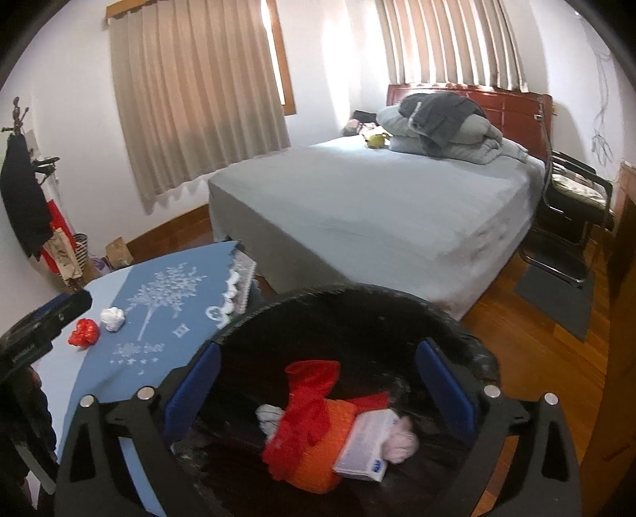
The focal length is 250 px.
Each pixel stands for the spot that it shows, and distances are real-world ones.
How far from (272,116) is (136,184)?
4.744ft

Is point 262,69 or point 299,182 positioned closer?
point 299,182

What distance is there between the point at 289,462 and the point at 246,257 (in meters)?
0.440

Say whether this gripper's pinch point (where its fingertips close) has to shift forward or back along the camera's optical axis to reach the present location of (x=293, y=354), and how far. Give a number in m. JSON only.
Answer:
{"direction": "forward", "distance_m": 0.207}

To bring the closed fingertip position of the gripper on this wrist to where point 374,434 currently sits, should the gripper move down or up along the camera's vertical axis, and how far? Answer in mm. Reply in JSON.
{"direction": "down", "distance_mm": 172}

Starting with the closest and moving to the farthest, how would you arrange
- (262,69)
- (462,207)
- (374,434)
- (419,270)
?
(374,434), (419,270), (462,207), (262,69)

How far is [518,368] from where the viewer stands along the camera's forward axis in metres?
0.613

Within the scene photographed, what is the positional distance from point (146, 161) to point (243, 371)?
217.6 cm

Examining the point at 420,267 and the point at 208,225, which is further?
the point at 208,225

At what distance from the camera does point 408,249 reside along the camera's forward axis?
485 millimetres

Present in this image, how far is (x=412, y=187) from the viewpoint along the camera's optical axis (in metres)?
0.778

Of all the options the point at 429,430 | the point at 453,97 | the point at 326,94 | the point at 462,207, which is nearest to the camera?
the point at 429,430

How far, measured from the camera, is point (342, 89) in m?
2.387

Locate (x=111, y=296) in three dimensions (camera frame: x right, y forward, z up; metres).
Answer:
(-0.519, 0.446, -0.065)

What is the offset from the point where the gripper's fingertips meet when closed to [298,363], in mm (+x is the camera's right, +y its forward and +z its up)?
(-30, 199, -94)

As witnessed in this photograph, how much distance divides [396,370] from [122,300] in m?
0.586

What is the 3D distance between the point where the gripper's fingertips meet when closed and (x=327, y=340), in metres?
0.220

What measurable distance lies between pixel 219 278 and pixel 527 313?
1182mm

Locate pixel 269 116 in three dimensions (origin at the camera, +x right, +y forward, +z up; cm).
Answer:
(-48.2, 201.2, 151.0)

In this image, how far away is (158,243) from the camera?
2.011 meters

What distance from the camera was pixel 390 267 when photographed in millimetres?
473

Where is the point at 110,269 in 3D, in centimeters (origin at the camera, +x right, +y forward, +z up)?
(-197.5, 168.5, 1.5)

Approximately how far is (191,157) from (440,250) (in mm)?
2153

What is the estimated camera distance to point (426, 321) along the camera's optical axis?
0.896ft

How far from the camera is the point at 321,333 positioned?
1.110ft

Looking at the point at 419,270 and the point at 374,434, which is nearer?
the point at 374,434

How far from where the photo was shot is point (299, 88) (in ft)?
6.951
